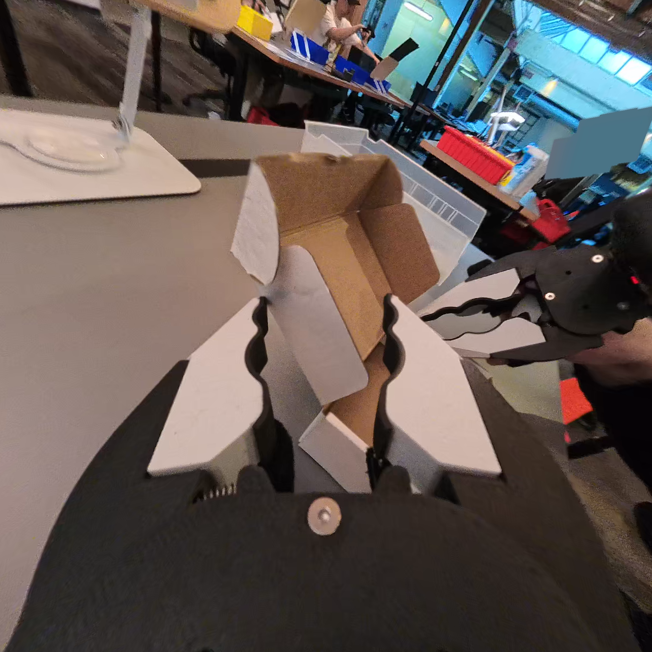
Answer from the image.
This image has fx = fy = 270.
the stand at <88, 169> z distance from camera (cm): 28.5
camera depth of the surface at <68, 249> (cm): 22.8
measured distance the surface at <604, 456> to the stand at <88, 169> (cm): 247.5
the surface at <604, 456> distance to camera (cm): 160.1
